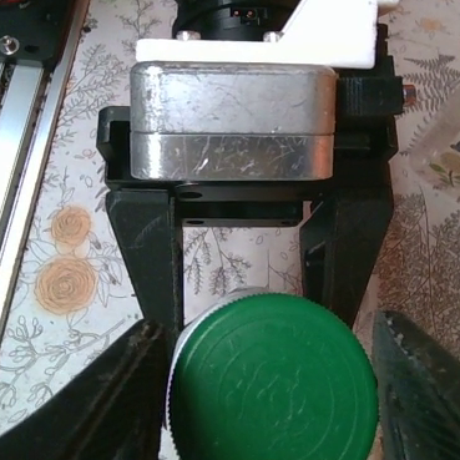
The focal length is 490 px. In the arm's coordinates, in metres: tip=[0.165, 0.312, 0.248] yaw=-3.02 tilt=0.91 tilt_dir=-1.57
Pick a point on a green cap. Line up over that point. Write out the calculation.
Green cap: at (271, 382)
Going straight down, the gripper lands at: (270, 336)
Offset right in the image ~ -0.001 m
Offset up in the image ~ -0.008 m
Image right, in the arm's axes = (cos(yaw), sin(yaw)) = (cos(-3.02), sin(-3.02)) = (-0.993, -0.121)
Image up, in the arm's axes = (-sin(yaw), cos(yaw)) = (0.121, -0.993)
Move = offset right * image right + offset up * image up = -0.001 * (-0.993, -0.121) + (-0.008) * (0.121, -0.993) = (0.000, 0.008) m
Goal = tip + move = (0.165, 0.312) + (0.000, 0.008) = (0.165, 0.320) m
Distance to move = sqrt(0.000**2 + 0.008**2) = 0.008 m
Lined up before the move (within 0.02 m)? 0.008 < 0.02, so yes
